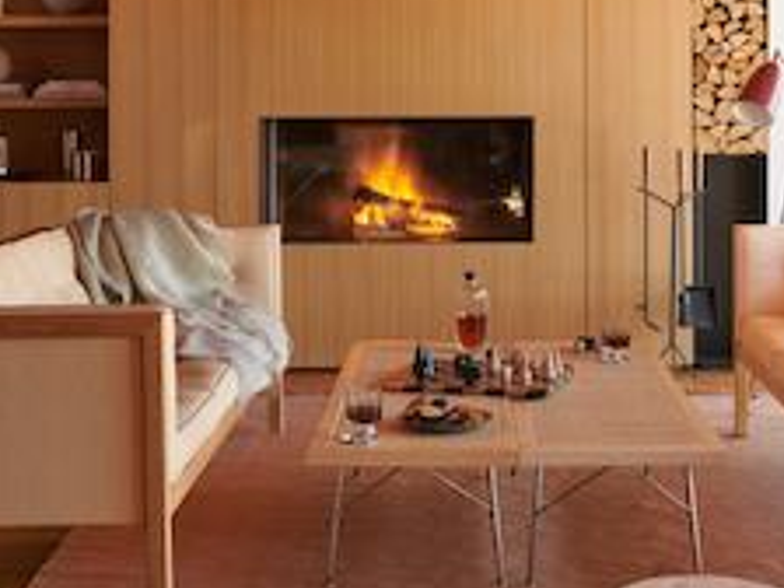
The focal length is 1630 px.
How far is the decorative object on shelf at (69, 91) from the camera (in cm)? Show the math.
Edges: (32, 90), (106, 90)
Real size ~ 30.5 cm
Apparent size = 106 - 32 = 74 px
Depth = focal length * real size / apparent size = 1630 * 30.5 / 74 = 671.8 cm
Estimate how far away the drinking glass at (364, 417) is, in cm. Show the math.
Edges: (362, 389), (362, 444)
Real size ~ 12.3 cm
Apparent size = 444 - 389 = 55 px
Depth = focal length * real size / apparent size = 1630 * 12.3 / 55 = 364.5 cm
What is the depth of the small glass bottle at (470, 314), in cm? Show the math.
Edges: (473, 268), (470, 350)
Real size ~ 22.0 cm
Apparent size = sqrt((473 - 470)**2 + (350 - 268)**2) = 82 px
Depth = focal length * real size / apparent size = 1630 * 22.0 / 82 = 437.3 cm
